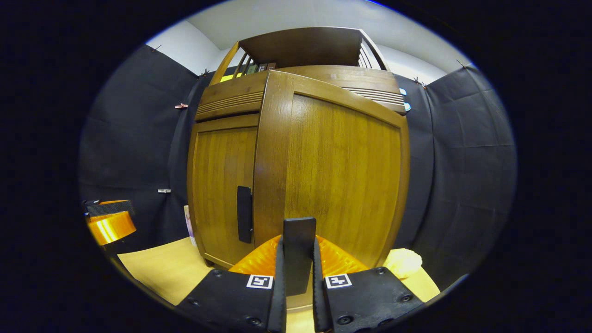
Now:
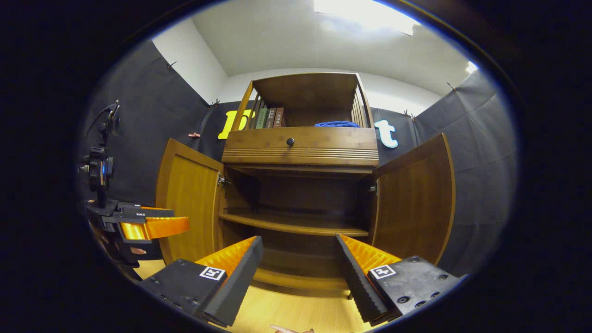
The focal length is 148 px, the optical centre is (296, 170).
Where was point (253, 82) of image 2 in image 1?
[239, 42]
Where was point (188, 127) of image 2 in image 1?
[174, 100]
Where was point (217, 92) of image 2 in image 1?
[206, 64]
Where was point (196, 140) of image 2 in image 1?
[184, 111]
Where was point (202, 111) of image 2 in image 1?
[190, 82]
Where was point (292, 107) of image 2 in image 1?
[287, 64]
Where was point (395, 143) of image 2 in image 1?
[408, 106]
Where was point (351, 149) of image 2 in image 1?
[364, 89]
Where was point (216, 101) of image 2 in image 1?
[205, 71]
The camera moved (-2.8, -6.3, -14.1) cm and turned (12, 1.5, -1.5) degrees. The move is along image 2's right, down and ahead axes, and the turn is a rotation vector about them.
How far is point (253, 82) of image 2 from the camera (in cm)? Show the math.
Same point in image 1: (239, 42)
Lens distortion: too large to triangulate
Depth by eye ≈ 69.2 cm
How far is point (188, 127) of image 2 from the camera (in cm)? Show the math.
Same point in image 1: (174, 100)
Lens distortion: too large to triangulate
Depth by eye ≈ 88.3 cm
